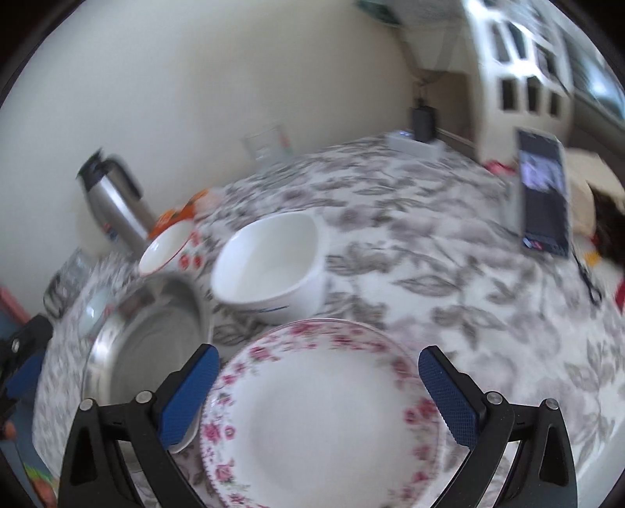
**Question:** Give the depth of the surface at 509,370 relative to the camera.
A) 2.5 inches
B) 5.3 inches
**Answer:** B

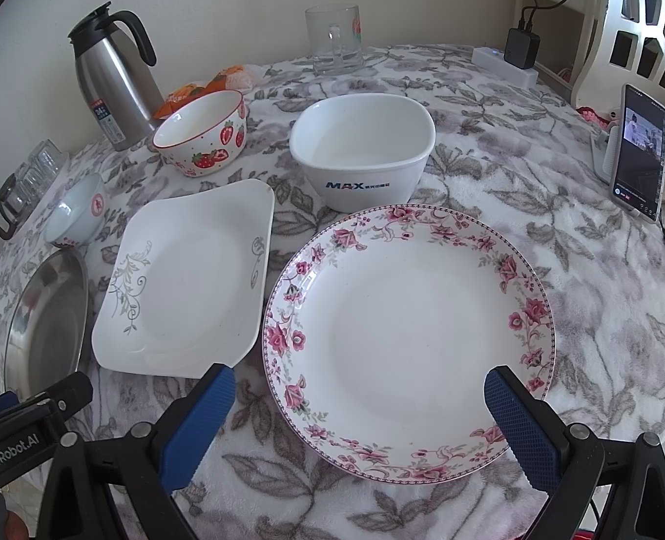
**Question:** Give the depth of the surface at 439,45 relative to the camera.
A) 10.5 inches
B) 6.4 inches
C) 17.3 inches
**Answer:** C

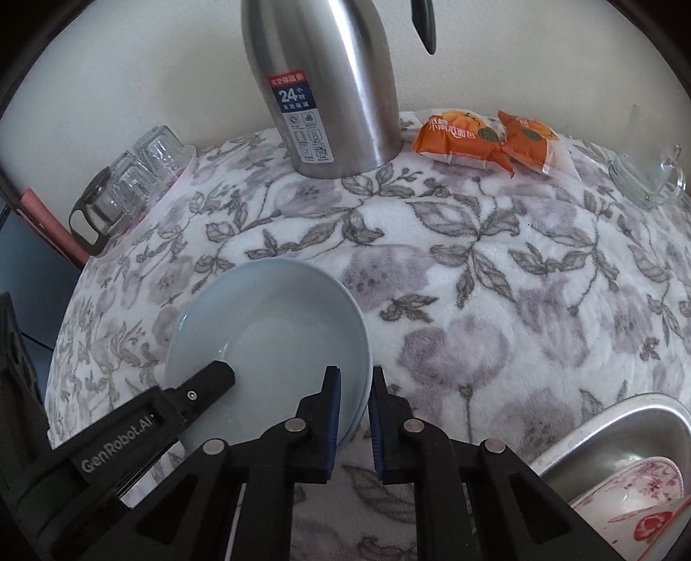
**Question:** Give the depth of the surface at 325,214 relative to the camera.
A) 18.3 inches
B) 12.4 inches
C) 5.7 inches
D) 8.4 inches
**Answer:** D

